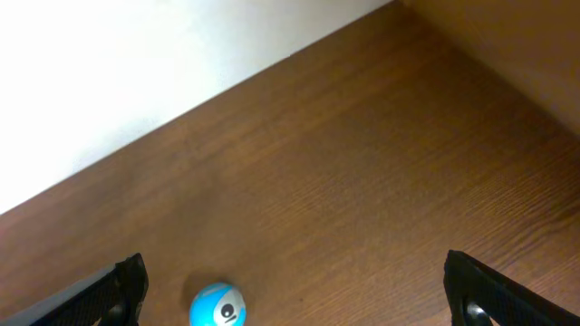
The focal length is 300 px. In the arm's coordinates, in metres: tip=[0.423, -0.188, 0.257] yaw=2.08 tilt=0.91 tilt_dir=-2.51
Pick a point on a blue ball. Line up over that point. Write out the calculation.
Blue ball: pixel (217, 306)
Where the gripper would land: (324, 298)
Gap right in the image ~ -0.103 m
Gap up in the image ~ -0.010 m
Image right, in the arm's axes = (cos(yaw), sin(yaw)) = (cos(2.08), sin(2.08)) = (-0.487, 0.873)
Image up, in the arm's axes = (-sin(yaw), cos(yaw)) = (-0.873, -0.487)
Move = gap right * image right + gap up * image up = -0.103 * (-0.487, 0.873) + (-0.010) * (-0.873, -0.487) = (0.059, -0.085) m
Target = tip + move = (0.423, -0.188) + (0.059, -0.085) = (0.482, -0.273) m
Distance to move = sqrt(0.059**2 + (-0.085)**2) = 0.103 m
Already lined up (within 0.02 m)? 0.103 >= 0.02, so no
